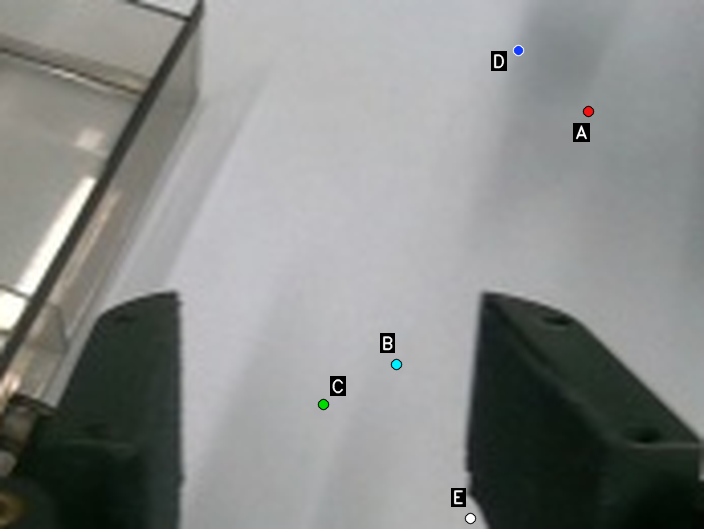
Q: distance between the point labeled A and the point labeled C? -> It's about 11.3 centimeters.
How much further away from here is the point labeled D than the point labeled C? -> 6.9 centimeters more distance.
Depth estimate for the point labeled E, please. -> About 17.2 centimeters.
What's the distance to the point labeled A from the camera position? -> Depth: 24.1 centimeters.
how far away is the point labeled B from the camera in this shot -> Looks like 18.8 centimeters.
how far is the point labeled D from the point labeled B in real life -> They're about 10.6 centimeters apart.
